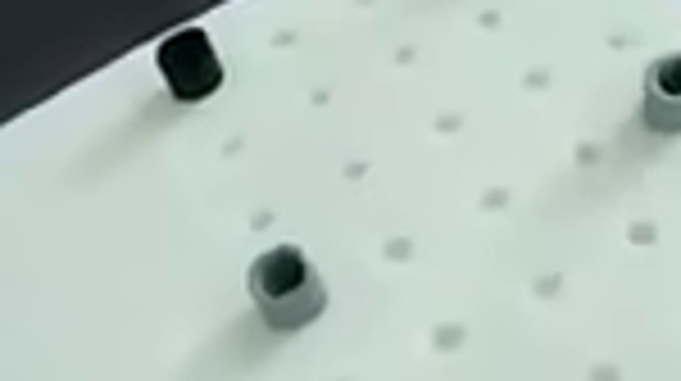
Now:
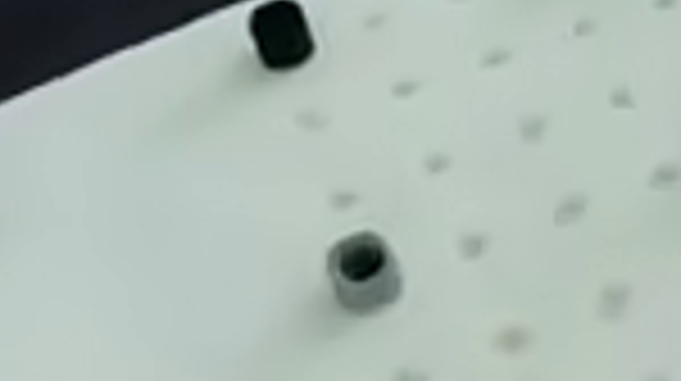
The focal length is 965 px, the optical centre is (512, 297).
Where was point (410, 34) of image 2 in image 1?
[318, 46]
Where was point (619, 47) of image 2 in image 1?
[528, 31]
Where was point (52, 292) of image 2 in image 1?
out of view
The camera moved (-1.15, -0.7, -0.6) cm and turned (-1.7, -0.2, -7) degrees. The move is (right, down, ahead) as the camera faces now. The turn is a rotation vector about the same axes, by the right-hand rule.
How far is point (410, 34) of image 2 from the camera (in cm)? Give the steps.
Same point in image 1: (318, 46)
Lens distortion: too large to triangulate
Estimated depth ≈ 20.2 cm
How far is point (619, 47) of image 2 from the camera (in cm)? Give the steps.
Same point in image 1: (528, 31)
Lens distortion: too large to triangulate
Estimated depth ≈ 19.9 cm
